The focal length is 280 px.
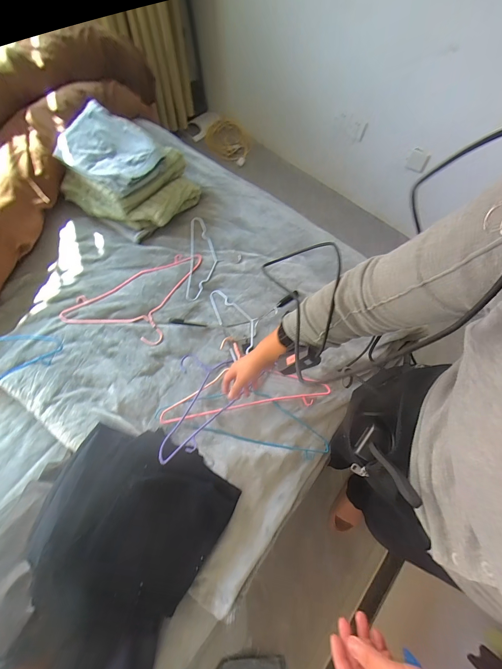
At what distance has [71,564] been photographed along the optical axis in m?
0.539

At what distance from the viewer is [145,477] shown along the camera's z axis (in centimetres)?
61.1

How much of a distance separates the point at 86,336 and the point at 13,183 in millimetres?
455

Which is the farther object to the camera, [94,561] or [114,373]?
[114,373]

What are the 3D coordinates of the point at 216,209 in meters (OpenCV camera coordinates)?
(-0.117, -0.421, 0.927)

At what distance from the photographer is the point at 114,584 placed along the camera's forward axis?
0.552 meters

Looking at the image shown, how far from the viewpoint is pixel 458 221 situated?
219mm

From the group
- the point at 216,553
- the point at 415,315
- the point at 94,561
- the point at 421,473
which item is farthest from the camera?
the point at 216,553

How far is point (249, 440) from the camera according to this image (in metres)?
0.708

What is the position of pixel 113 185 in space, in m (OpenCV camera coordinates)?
(-0.392, -0.425, 0.787)

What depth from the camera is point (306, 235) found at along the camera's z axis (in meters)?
0.899

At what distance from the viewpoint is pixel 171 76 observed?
155.3 cm

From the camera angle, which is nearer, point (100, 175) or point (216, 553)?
point (216, 553)

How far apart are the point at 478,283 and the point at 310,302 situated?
21.9 centimetres

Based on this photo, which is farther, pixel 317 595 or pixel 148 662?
pixel 317 595

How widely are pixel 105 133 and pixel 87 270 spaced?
41.1 centimetres

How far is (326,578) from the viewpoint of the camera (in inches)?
46.83

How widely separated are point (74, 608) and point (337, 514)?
86.4 cm

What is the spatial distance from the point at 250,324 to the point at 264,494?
1.437 feet

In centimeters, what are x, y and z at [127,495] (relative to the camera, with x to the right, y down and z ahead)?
(-26.3, 34.1, 58.7)

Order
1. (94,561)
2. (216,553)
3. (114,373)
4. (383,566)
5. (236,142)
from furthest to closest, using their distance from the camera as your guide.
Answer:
(236,142) > (383,566) > (114,373) > (216,553) > (94,561)

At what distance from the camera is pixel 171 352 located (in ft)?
2.547

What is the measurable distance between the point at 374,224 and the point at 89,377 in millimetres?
1575
